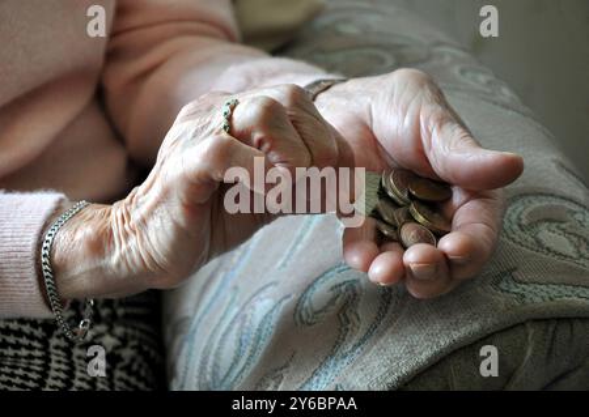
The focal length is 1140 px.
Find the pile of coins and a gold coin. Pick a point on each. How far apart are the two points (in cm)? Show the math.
Pile of coins: pixel (406, 207), depth ~ 56.8 cm
Gold coin: pixel (429, 217), depth ~ 56.0 cm
Offset across the image ~ 1.2 cm
Depth offset = 56.8 - 56.0 = 0.8 cm
Total distance = sqrt(offset across the image**2 + depth offset**2) = sqrt(1.2**2 + 0.8**2) = 1.4 cm
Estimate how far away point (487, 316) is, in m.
0.531
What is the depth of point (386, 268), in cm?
53.1
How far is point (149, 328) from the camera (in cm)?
68.6
